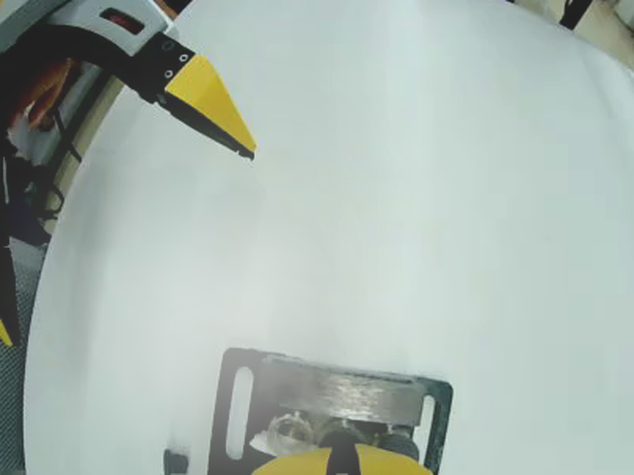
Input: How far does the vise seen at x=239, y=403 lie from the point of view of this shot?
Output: 168 millimeters
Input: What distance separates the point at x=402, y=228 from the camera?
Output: 205 millimeters
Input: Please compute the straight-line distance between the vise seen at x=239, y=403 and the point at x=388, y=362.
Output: 89 millimeters
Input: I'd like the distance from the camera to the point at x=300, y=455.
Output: 89 millimeters
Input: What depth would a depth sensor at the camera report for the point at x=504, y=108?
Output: 247 millimeters
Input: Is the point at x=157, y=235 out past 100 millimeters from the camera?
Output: Yes
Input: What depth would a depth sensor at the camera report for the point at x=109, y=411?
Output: 166 millimeters
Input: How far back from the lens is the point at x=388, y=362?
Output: 177 millimeters
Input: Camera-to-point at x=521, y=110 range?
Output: 247 millimeters
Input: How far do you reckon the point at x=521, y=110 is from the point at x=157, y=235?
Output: 315 millimeters
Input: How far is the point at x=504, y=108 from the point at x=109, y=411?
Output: 386 millimeters
